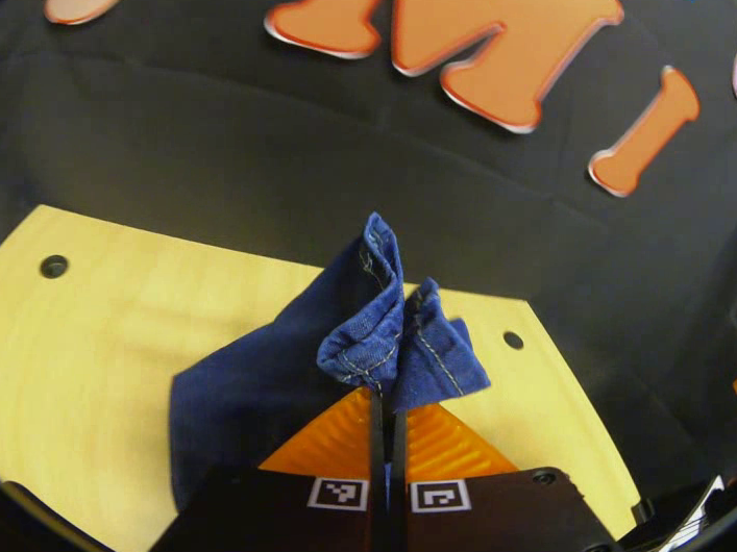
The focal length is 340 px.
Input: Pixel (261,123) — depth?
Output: ~34.9 centimetres
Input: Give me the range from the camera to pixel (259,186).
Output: ~43.2 centimetres
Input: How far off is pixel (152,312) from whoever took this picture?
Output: ~41.9 centimetres
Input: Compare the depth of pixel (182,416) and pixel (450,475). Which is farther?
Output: pixel (182,416)
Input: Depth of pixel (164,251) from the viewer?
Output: ~51.2 centimetres
